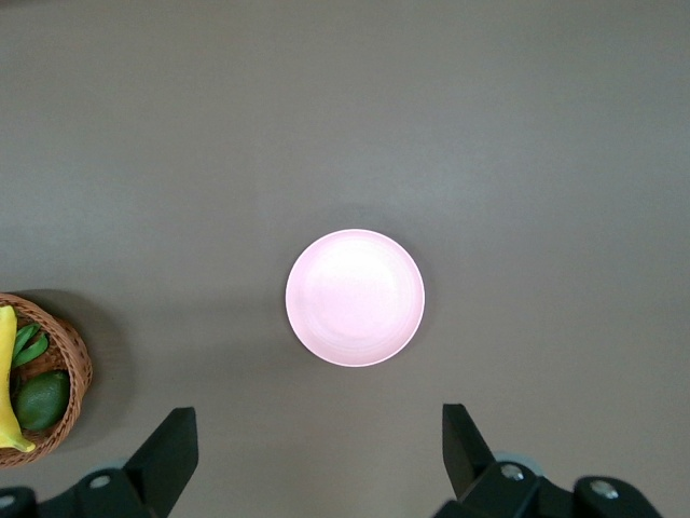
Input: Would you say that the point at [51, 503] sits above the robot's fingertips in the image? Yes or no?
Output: No.
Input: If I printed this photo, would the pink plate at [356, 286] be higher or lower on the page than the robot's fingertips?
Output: In the photo, the pink plate at [356, 286] appears higher than the robot's fingertips.
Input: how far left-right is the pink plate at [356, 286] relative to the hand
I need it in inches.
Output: Measured left/right from the fingertips, the pink plate at [356, 286] sits 1.1 inches to the right.
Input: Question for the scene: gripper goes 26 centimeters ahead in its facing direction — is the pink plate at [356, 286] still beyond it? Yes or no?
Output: yes
